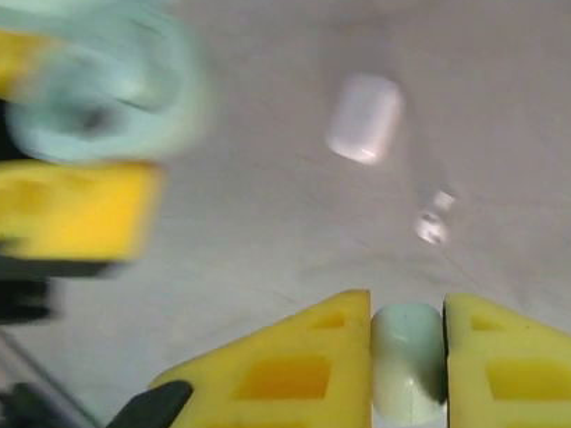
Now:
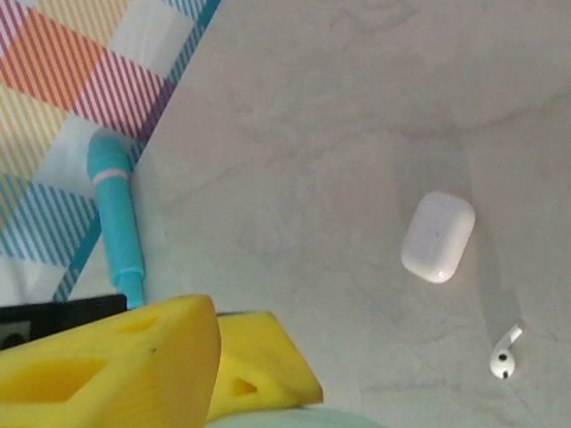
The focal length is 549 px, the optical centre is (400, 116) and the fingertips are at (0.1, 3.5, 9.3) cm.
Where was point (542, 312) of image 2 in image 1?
[468, 177]
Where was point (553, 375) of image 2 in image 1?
[480, 236]
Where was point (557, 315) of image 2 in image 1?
[482, 178]
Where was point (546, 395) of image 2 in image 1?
[474, 254]
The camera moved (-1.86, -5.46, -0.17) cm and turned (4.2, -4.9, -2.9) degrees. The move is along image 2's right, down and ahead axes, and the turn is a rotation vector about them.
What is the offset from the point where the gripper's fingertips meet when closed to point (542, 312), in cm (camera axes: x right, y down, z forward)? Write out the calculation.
Same point in image 1: (468, 177)
Lens distortion: small
With the camera's turn undone = (468, 177) rotated by (-4.2, 4.9, 2.9) degrees = (513, 224)
Disparity in y = 224 - 312 = -88 px
Pixels from centre = 224 - 116 = 108 px
Depth = (focal length × move down - pixels from centre × move ahead) / disparity = (549 × (-5.46) - 108 × (-0.17)) / (-88) = (-2997.54 - (-18.36)) / (-88) = -2979.18 / (-88) = 33.9 cm
Right of the camera = (x - centre x) × depth / focal length = (542 - 400) × 33.9 / 549 = 8.8 cm
Down from the camera = (y - centre y) × depth / focal length = (312 - 116) × 33.9 / 549 = 12.1 cm
Offset = (right, down, depth) - fingertips = (8.8, 12.1, 33.9) - (0.1, 3.5, 9.3) = (8.7, 8.6, 24.6) cm
Would closing now pinch that exact spot? no
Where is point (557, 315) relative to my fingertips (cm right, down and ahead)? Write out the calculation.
Same point in image 1: (482, 178)
Lens distortion: small
With the camera's turn undone = (482, 178) rotated by (-4.2, 4.9, 2.9) degrees = (528, 226)
Disparity in y = 226 - 315 = -89 px
Pixels from centre = 226 - 116 = 110 px
Depth = (focal length × move down - pixels from centre × move ahead) / disparity = (549 × (-5.46) - 110 × (-0.17)) / (-89) = (-2997.54 - (-18.7)) / (-89) = -2978.84 / (-89) = 33.5 cm
Right of the camera ≈ 9.7 cm
Down from the camera ≈ 12.3 cm
Offset = (right, down, depth) - fingertips = (9.7, 12.3, 33.5) - (0.1, 3.5, 9.3) = (9.6, 8.8, 24.2) cm
Would closing now pinch that exact spot? no
